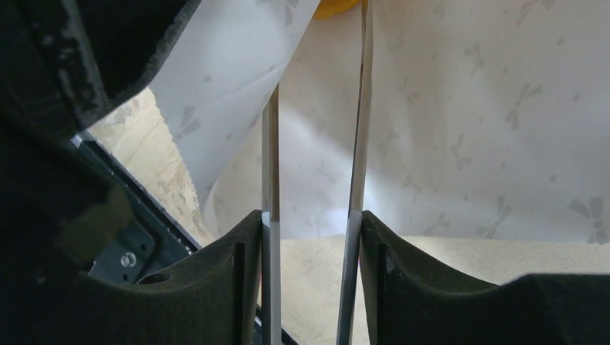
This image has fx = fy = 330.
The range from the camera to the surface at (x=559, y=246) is 19.2 cm.
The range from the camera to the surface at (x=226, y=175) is 27.3 cm.
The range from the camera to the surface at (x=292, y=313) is 26.5 cm.
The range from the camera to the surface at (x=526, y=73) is 18.9 cm.
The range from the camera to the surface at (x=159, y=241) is 29.9 cm.
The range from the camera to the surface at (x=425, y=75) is 21.0 cm.
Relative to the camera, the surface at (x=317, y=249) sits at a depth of 25.1 cm.
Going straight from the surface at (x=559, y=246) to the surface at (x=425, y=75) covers 13.2 cm.
